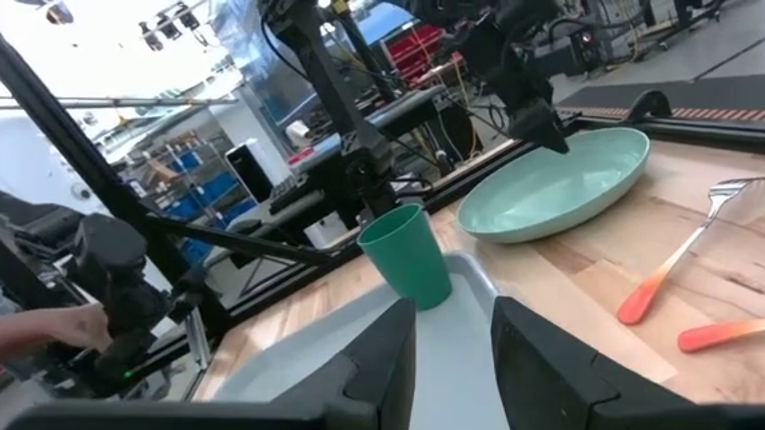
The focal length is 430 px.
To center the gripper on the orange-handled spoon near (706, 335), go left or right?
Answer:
right
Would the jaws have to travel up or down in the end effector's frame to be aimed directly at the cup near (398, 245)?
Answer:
down
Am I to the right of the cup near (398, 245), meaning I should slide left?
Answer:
yes
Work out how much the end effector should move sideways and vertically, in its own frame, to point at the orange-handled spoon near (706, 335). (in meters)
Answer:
0.180 m to the right, 0.099 m down
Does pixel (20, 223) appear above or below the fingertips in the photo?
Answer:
above
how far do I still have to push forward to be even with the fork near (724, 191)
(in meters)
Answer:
0.303 m
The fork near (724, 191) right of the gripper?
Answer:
yes
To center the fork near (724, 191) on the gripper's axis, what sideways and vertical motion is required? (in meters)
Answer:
0.285 m to the right, 0.042 m down
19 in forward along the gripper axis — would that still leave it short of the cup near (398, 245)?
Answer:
no
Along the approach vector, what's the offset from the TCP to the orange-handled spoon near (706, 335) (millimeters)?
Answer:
144 mm
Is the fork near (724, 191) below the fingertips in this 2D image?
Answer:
no
